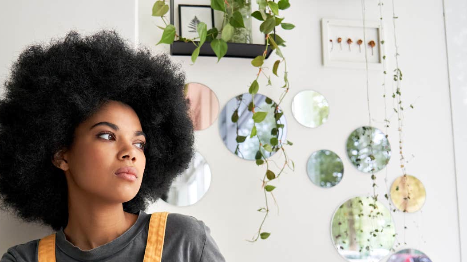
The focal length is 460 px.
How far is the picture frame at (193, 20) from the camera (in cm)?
191.5
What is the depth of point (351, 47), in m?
2.076
